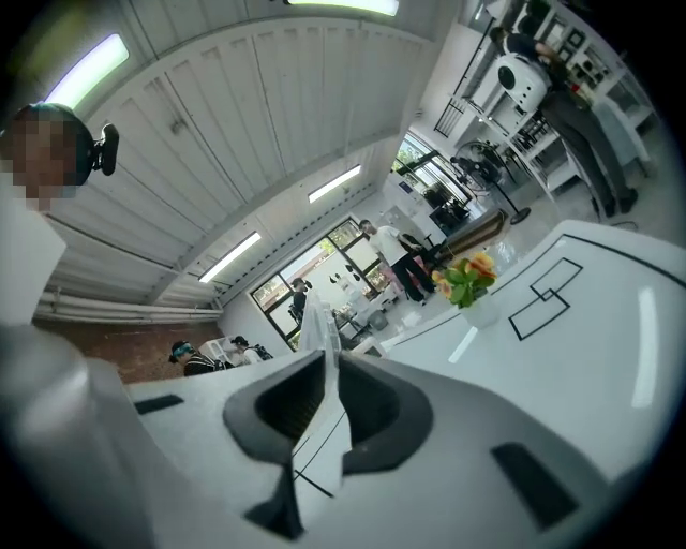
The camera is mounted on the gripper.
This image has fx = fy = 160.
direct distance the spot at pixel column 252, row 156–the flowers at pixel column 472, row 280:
2.23 metres.
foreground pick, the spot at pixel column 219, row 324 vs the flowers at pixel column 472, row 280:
The flowers at pixel column 472, row 280.
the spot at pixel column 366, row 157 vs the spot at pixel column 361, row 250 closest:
The spot at pixel column 366, row 157.
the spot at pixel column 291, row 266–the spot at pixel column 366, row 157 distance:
2.97 metres.
